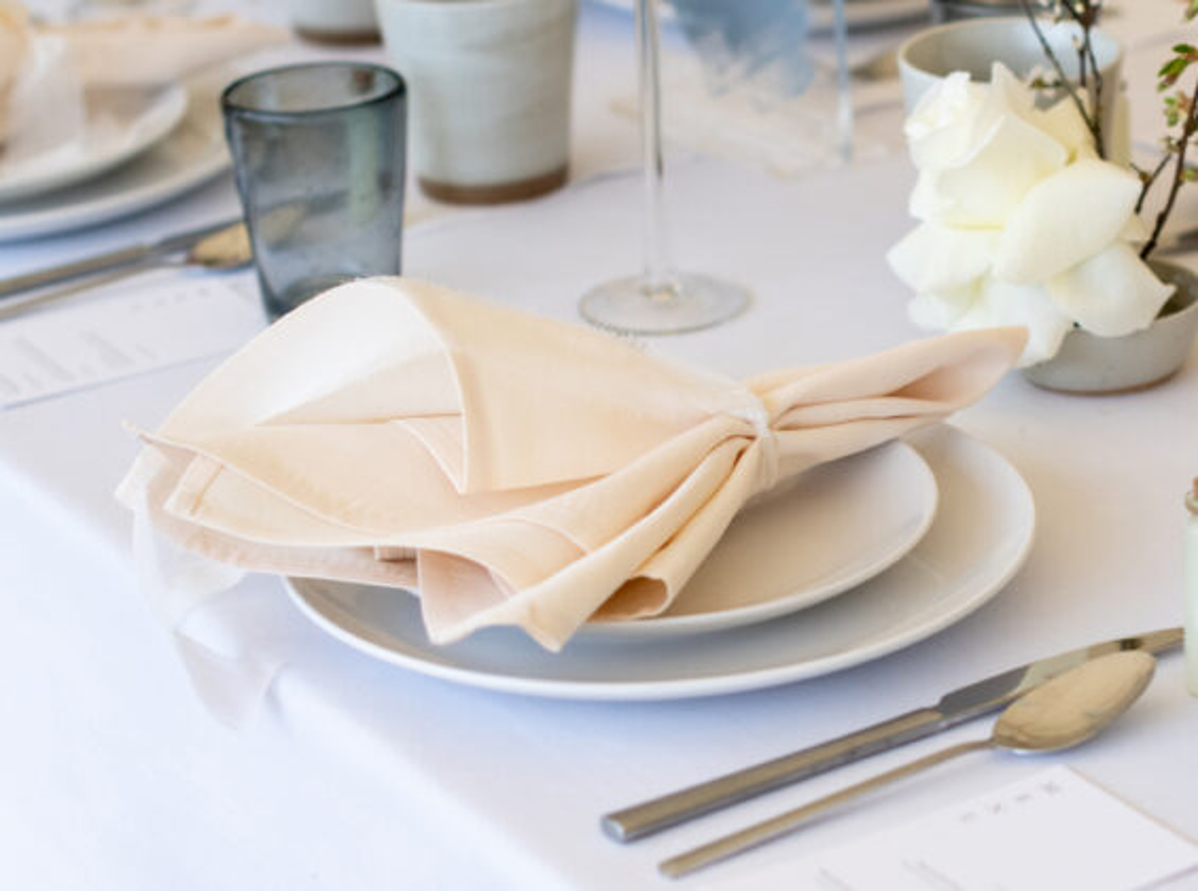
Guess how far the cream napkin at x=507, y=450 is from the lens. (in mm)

931 mm

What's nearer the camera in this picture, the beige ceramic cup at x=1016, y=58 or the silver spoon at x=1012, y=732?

the silver spoon

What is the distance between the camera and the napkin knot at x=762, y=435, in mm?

950 mm

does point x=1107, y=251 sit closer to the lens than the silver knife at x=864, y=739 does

no

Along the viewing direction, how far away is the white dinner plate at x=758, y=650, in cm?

89.9 cm

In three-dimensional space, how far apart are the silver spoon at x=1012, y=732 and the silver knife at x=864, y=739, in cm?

4.7 cm

